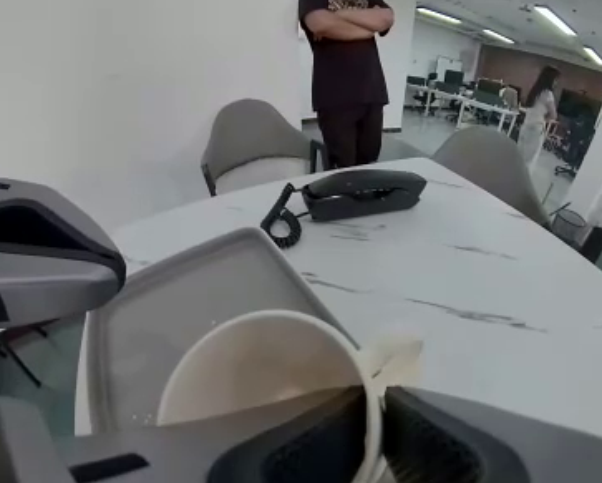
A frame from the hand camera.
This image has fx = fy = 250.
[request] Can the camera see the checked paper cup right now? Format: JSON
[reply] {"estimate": false}
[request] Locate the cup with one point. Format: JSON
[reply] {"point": [251, 367]}
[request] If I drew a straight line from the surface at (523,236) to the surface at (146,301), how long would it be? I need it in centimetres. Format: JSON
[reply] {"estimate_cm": 54.2}
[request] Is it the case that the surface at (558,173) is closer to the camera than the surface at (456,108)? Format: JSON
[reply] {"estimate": true}
